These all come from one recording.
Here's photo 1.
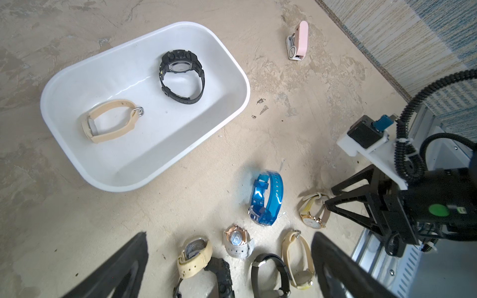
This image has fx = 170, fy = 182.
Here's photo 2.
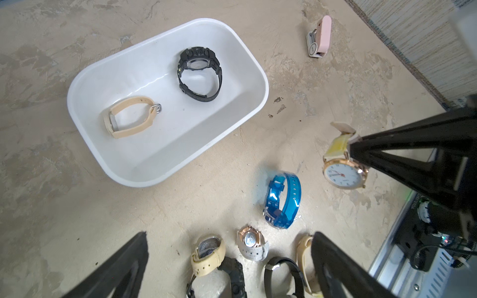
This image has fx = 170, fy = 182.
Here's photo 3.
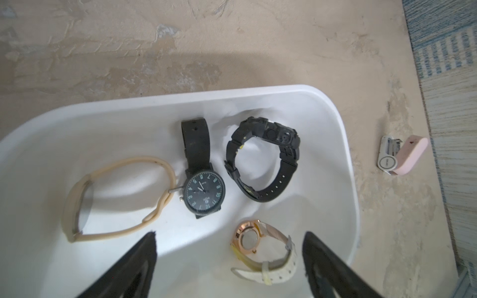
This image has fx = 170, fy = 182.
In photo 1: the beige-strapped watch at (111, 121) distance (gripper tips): 25.3 centimeters
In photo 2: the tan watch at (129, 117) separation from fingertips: 24.3 centimeters
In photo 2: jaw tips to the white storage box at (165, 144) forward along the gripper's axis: 17.1 centimeters
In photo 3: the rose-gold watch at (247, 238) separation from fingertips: 9.6 centimeters
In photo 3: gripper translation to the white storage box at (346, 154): 11.1 centimeters right, then 0.7 centimeters up, then 7.6 centimeters forward
